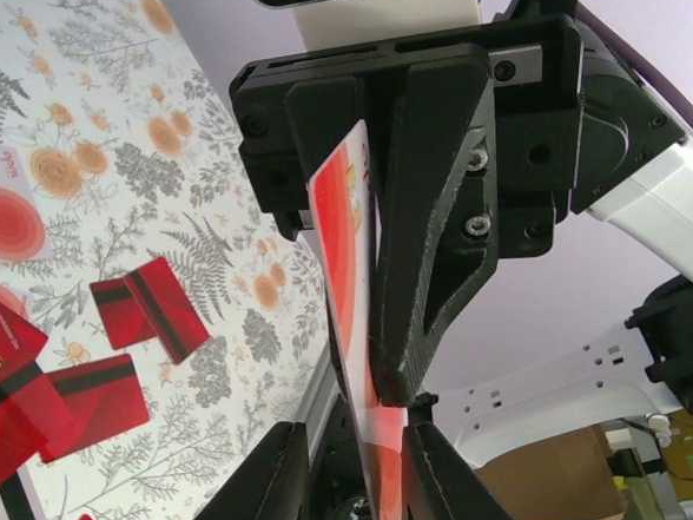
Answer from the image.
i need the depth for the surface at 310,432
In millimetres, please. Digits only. 553
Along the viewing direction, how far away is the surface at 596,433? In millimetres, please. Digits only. 855
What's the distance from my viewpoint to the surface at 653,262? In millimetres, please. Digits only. 694
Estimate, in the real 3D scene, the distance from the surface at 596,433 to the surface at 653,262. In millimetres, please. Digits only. 332
